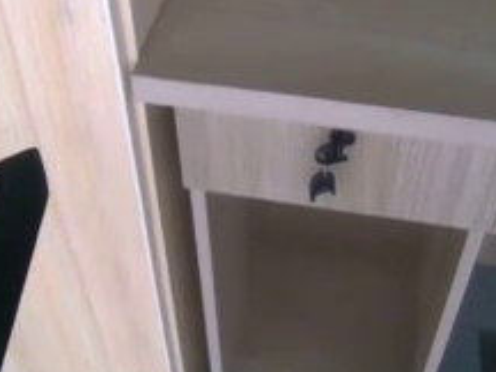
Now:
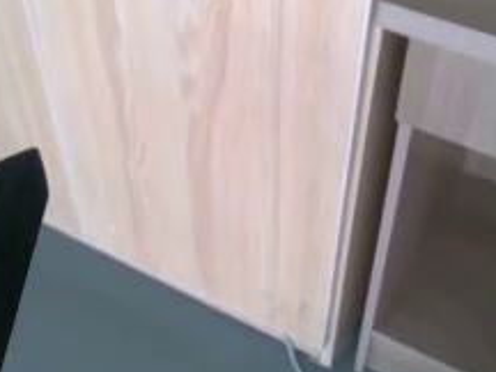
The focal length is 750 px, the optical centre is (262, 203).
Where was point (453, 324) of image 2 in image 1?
[303, 353]
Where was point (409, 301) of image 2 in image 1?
[252, 347]
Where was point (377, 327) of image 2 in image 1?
out of view
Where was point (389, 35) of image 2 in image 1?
[151, 108]
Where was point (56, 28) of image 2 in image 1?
out of view
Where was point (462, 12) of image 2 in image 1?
[222, 69]
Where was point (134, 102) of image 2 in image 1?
out of view
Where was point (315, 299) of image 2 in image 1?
out of view
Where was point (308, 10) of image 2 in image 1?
[56, 97]
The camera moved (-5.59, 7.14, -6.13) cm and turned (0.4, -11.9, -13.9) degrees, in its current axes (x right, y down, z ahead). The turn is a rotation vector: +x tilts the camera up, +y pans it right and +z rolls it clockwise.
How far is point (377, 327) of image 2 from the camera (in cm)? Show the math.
Same point in image 1: out of view, so can't triangulate
Depth ≈ 103.0 cm
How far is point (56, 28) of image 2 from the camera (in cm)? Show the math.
Same point in image 1: out of view, so can't triangulate
Depth ≈ 84.0 cm
